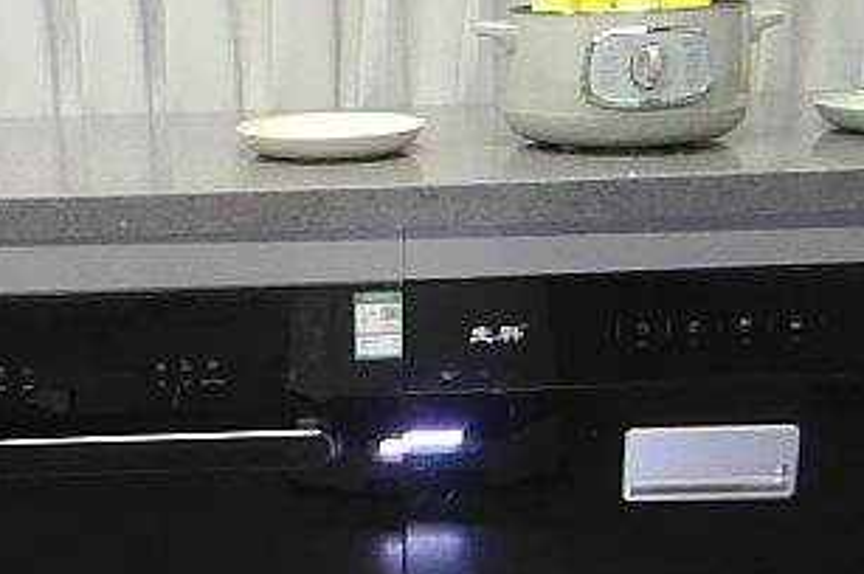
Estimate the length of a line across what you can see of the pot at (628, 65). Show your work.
Actual size ≈ 12.2 cm
Edges: (626, 12), (633, 144)
Size in pixels = √((633 − 626)² + (144 − 12)²) = 132 px
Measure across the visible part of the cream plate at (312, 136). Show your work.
Actual size ≈ 17.5 cm
Edges: (240, 136), (415, 136)
Size in pixels = 415 − 240 = 175 px
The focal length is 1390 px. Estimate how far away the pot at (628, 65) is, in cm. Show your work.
Depth = focal length × actual size ÷ size in pixels = 1390 × 12.2 ÷ 132 = 128.5 cm
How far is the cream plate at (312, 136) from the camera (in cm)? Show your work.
Depth = focal length × actual size ÷ size in pixels = 1390 × 17.5 ÷ 175 = 139.0 cm
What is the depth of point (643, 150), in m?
1.365
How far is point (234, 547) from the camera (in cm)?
136.5
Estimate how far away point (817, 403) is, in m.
1.327
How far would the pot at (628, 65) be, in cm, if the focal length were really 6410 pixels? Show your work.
Depth = focal length × actual size ÷ size in pixels = 6410 × 12.2 ÷ 132 = 592.4 cm
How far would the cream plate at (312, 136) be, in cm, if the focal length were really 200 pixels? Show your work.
Depth = focal length × actual size ÷ size in pixels = 200 × 17.5 ÷ 175 = 20.0 cm
